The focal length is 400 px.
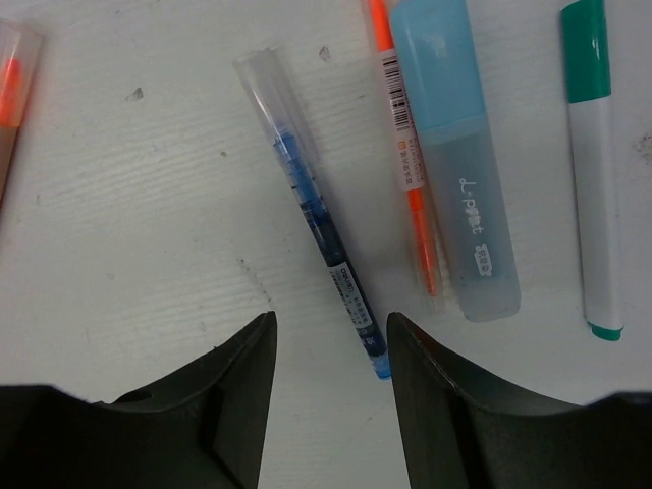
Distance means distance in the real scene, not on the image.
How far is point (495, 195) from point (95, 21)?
0.160 m

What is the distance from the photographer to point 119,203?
0.562 feet

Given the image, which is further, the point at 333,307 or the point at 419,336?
the point at 333,307

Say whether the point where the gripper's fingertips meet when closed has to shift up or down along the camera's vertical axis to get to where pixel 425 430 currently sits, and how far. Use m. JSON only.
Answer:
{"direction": "down", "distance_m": 0.022}

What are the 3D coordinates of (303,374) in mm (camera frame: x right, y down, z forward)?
(-15, 59, 191)

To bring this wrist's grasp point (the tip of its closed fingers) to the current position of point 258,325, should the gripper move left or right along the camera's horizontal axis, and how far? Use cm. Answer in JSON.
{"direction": "left", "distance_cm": 2.1}

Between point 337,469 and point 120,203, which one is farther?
point 337,469

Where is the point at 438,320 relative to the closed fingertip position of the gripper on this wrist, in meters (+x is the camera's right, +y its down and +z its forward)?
(0.046, 0.012, 0.023)

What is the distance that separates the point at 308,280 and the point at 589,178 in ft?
0.375

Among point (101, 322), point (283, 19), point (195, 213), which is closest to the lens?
point (283, 19)

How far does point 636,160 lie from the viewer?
0.463ft

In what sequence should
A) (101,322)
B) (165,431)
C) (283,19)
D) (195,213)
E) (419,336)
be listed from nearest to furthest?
1. (165,431)
2. (419,336)
3. (283,19)
4. (195,213)
5. (101,322)

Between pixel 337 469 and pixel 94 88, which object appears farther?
pixel 337 469

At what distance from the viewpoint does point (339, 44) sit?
0.140 metres

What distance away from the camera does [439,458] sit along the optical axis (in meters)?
0.078

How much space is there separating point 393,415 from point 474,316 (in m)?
0.067

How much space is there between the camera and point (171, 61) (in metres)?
0.149

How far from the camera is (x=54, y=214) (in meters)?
0.177

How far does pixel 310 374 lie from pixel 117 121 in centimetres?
13.7

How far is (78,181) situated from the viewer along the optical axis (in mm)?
170

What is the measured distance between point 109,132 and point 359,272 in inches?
4.59

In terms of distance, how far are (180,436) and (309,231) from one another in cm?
11.8

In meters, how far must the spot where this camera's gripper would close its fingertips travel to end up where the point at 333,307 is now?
0.028

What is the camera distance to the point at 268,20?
0.461 ft

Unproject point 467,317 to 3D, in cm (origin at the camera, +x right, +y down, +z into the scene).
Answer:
(5.4, 2.7, 16.3)

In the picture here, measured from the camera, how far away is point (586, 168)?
0.142m

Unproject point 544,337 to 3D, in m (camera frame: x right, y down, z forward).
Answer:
(0.090, 0.037, 0.170)
